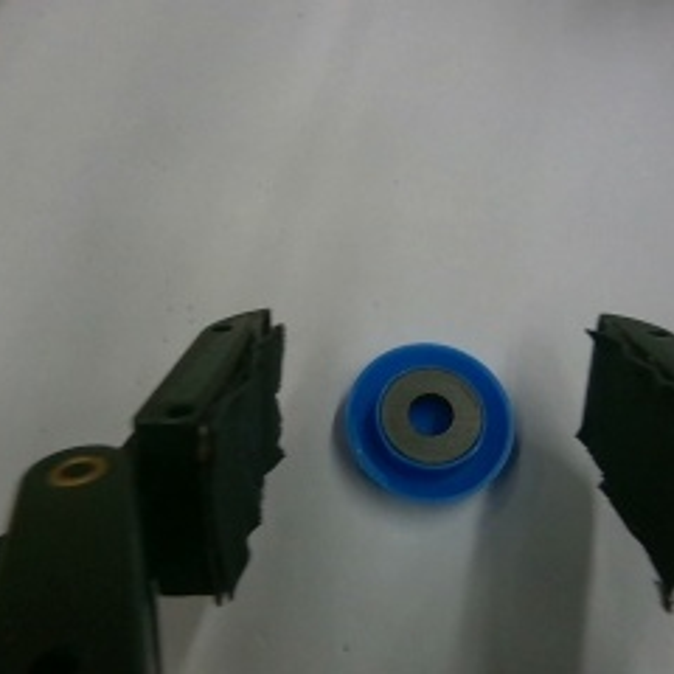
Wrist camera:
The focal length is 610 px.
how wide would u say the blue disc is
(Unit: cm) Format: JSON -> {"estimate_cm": 2.8}
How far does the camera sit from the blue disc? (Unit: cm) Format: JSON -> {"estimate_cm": 10.1}
